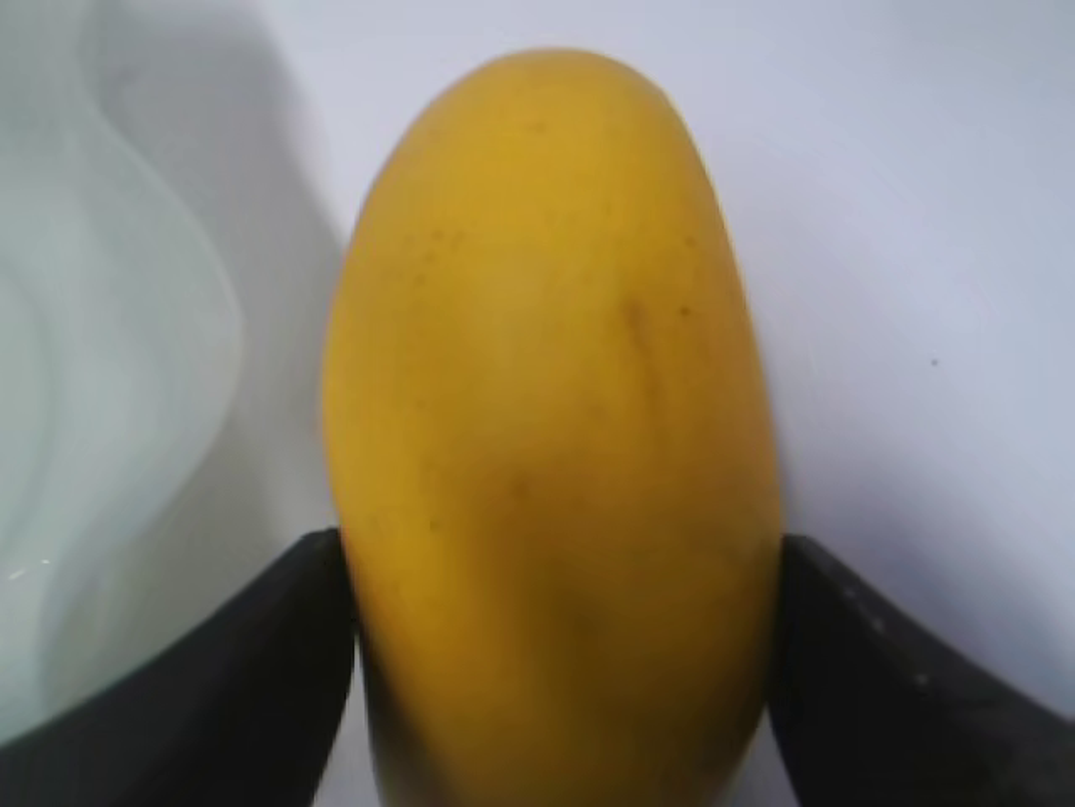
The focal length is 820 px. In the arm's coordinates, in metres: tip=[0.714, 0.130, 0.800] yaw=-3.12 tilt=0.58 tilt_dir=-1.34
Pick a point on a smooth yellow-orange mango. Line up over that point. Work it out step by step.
Smooth yellow-orange mango: at (551, 439)
Going straight down, the gripper lands at: (553, 592)
Error right in the picture ~ 0.004 m
Error up in the picture ~ 0.018 m
Picture right, in the arm's axes = (cos(yaw), sin(yaw)) = (cos(-3.12), sin(-3.12)) = (-1.000, -0.022)
Picture up, in the arm's axes = (-sin(yaw), cos(yaw)) = (0.022, -1.000)
Move = error right * picture right + error up * picture up = 0.004 * (-1.000, -0.022) + 0.018 * (0.022, -1.000) = (-0.004, -0.018) m
Target = tip + move = (0.714, 0.130) + (-0.004, -0.018) = (0.710, 0.112) m
Distance to move = sqrt((-0.004)**2 + (-0.018)**2) = 0.018 m
Lined up before moving (within 0.02 m)? 0.018 < 0.02, so yes
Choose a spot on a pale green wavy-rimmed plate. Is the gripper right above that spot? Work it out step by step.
Pale green wavy-rimmed plate: at (101, 370)
Going straight down, the gripper lands at: (553, 592)
Error right in the picture ~ -0.095 m
Error up in the picture ~ 0.041 m
Picture right, in the arm's axes = (cos(yaw), sin(yaw)) = (cos(-3.12), sin(-3.12)) = (-1.000, -0.022)
Picture up, in the arm's axes = (-sin(yaw), cos(yaw)) = (0.022, -1.000)
Move = error right * picture right + error up * picture up = -0.095 * (-1.000, -0.022) + 0.041 * (0.022, -1.000) = (0.096, -0.039) m
Target = tip + move = (0.714, 0.130) + (0.096, -0.039) = (0.810, 0.091) m
Distance to move = sqrt(0.096**2 + (-0.039)**2) = 0.104 m
Lined up (within 0.02 m)? 0.104 >= 0.02, so no
